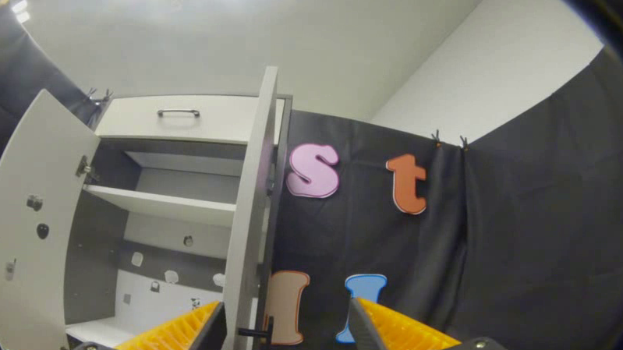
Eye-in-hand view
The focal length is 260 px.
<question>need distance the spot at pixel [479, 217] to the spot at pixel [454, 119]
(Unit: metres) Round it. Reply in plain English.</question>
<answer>I get 0.62 meters.</answer>
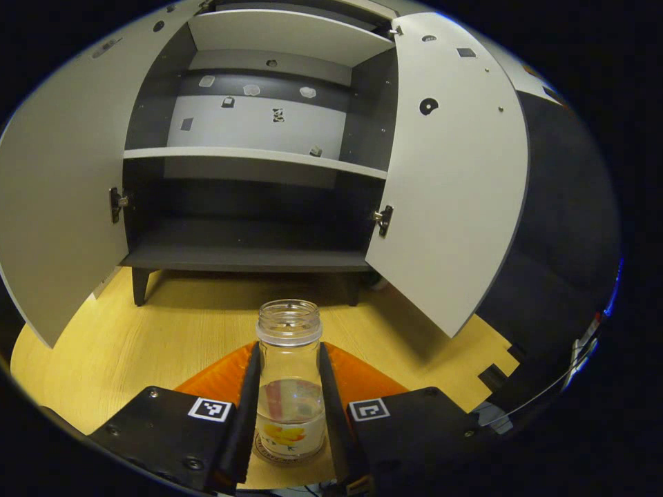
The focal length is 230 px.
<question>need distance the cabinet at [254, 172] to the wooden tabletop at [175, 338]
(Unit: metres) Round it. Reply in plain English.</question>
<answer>I get 0.44 meters.</answer>
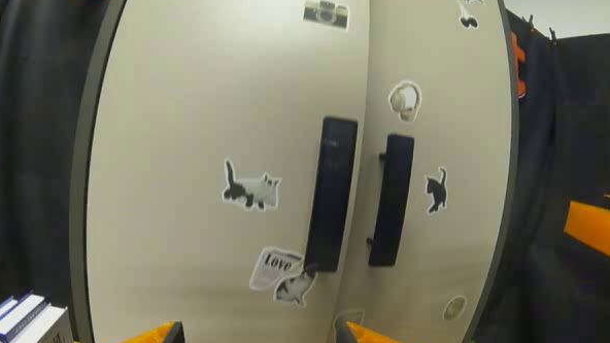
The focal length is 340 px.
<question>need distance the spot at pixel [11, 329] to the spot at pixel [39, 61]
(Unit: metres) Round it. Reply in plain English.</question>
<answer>I get 0.60 meters.</answer>
